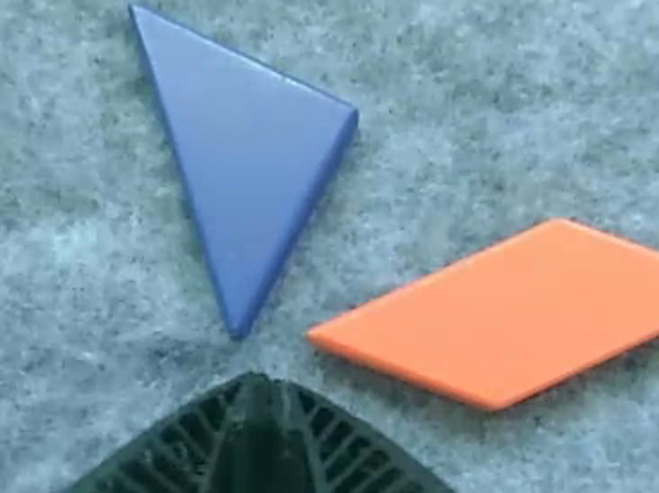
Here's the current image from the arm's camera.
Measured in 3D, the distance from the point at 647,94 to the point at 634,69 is 0.5 cm.
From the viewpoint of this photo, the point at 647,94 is 15.2 cm away.
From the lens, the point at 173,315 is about 14.5 cm away.
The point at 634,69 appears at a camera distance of 15.3 cm.
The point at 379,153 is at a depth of 15.0 cm.
